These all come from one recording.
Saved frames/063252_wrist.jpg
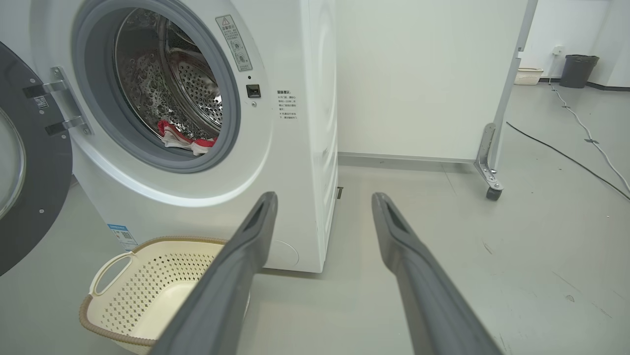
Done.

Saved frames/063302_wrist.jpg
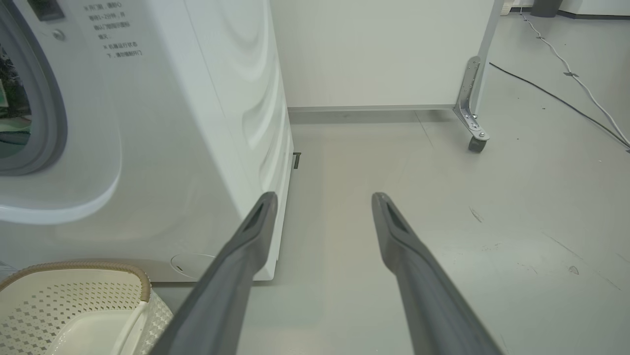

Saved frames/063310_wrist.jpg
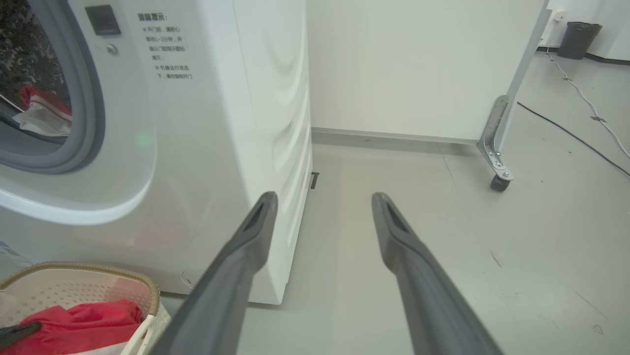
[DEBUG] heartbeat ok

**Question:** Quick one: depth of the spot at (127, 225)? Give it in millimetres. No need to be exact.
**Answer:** The spot at (127, 225) is at a depth of 322 millimetres.

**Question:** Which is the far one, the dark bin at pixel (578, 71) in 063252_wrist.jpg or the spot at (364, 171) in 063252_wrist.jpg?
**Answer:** When the dark bin at pixel (578, 71) in 063252_wrist.jpg and the spot at (364, 171) in 063252_wrist.jpg are compared by camera distance, the farther is the dark bin at pixel (578, 71) in 063252_wrist.jpg.

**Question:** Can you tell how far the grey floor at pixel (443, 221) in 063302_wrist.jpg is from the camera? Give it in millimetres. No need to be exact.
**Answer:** The estimated depth of the grey floor at pixel (443, 221) in 063302_wrist.jpg from the camera is 565 millimetres.

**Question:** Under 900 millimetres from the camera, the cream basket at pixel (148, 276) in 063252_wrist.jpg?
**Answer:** Yes

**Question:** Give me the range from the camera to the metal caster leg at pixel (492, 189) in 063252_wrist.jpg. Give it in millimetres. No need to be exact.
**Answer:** From where the picture was taken, the metal caster leg at pixel (492, 189) in 063252_wrist.jpg is about 851 millimetres away.

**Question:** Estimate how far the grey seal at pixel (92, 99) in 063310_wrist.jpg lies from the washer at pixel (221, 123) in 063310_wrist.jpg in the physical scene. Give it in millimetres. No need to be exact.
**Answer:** A string stretched from the washer at pixel (221, 123) in 063310_wrist.jpg to the grey seal at pixel (92, 99) in 063310_wrist.jpg would measure 137 millimetres.

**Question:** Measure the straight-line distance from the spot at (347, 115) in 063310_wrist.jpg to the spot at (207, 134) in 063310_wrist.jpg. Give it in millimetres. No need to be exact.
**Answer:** distance from the spot at (347, 115) in 063310_wrist.jpg to the spot at (207, 134) in 063310_wrist.jpg is roughly 637 millimetres

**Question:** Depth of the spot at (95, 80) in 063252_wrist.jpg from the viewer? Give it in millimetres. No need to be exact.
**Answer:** The camera's distance to the spot at (95, 80) in 063252_wrist.jpg comes out to 447 millimetres.

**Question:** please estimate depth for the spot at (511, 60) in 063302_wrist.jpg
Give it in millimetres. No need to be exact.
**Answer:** The camera depth at the spot at (511, 60) in 063302_wrist.jpg is 1292 millimetres.

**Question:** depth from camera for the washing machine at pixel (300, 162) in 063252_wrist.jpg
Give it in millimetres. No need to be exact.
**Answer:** Looking through the camera, the washing machine at pixel (300, 162) in 063252_wrist.jpg is about 438 millimetres away.

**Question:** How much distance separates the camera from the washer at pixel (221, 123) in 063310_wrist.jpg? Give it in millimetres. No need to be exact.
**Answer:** The z-distance from the camera to the washer at pixel (221, 123) in 063310_wrist.jpg is 212 millimetres.

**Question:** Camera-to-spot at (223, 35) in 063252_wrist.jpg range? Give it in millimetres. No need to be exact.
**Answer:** In camera coordinates, the spot at (223, 35) in 063252_wrist.jpg has a depth of 359 millimetres.

